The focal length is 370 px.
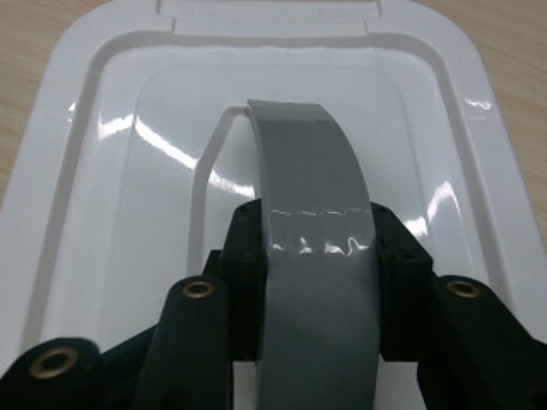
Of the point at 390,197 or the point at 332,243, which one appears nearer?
the point at 332,243

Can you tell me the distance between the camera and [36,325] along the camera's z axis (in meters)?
0.122

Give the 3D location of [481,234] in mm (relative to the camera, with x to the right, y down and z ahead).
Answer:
(92, 13, 162)

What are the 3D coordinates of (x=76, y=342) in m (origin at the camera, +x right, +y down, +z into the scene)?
(-0.032, 0.023, 0.061)

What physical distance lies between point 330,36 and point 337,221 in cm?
14.8

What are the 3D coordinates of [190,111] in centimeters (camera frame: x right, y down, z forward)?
(-4.0, -4.5, 18.1)

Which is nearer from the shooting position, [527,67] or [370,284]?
[370,284]

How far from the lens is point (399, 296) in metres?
0.074

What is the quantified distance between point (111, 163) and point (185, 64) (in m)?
0.065

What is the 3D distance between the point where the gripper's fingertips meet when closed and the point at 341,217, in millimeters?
31

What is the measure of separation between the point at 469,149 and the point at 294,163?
12.1 centimetres

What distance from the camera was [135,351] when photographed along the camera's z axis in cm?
6.5

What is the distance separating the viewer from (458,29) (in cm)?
20.0

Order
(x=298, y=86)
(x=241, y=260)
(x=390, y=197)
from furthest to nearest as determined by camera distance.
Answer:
(x=298, y=86)
(x=390, y=197)
(x=241, y=260)

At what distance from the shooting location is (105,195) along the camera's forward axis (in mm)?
162

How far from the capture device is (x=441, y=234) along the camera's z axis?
0.163 m

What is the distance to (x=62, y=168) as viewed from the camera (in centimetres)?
15.8

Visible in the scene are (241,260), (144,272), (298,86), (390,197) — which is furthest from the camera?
(298,86)

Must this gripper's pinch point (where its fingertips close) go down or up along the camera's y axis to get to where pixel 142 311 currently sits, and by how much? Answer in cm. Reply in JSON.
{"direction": "down", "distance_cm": 3.2}

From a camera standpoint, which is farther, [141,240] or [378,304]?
[141,240]

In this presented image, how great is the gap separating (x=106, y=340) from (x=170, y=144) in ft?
0.290

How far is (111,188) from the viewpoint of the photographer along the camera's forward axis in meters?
0.164

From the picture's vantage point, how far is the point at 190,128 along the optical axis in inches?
6.97

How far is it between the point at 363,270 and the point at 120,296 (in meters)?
0.098

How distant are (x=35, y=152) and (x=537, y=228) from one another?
0.220 metres

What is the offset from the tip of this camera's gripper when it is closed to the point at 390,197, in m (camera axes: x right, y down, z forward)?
(0.043, -0.010, 0.056)

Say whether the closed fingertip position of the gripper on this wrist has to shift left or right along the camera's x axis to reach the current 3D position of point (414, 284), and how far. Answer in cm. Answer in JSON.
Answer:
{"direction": "right", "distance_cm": 1.8}
